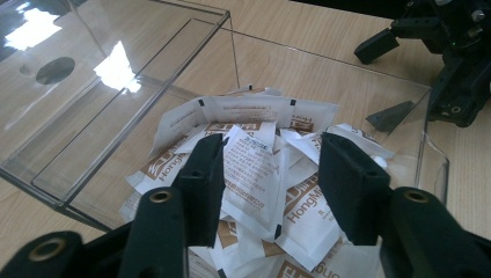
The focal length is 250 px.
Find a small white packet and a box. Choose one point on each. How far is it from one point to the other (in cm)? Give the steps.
Small white packet: pixel (306, 242), depth ≈ 13.3 cm
Box: pixel (82, 114), depth ≈ 27.9 cm
Gap in the image plane ≈ 23.0 cm
Depth gap = 27.9 - 13.3 = 14.6 cm
Distance = sqrt(gap in the image plane^2 + depth gap^2) = sqrt(23.0^2 + 14.6^2) = 27.2 cm
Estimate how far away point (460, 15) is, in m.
0.19
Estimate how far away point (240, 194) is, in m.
0.15
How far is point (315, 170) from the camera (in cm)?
15.9
